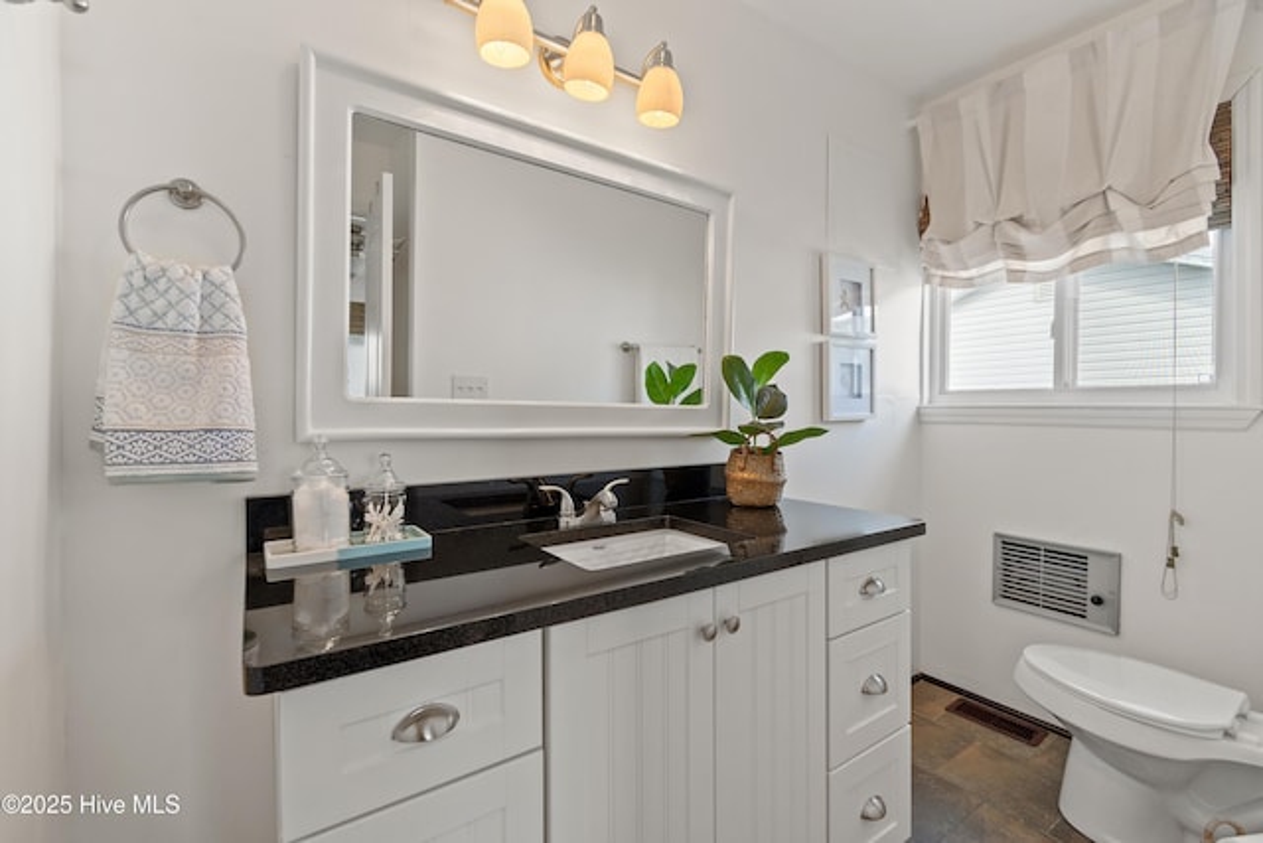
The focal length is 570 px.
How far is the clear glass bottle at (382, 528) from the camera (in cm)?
105.9
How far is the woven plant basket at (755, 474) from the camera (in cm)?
157.7
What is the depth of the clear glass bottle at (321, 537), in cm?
97.8
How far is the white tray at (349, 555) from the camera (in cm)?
97.7
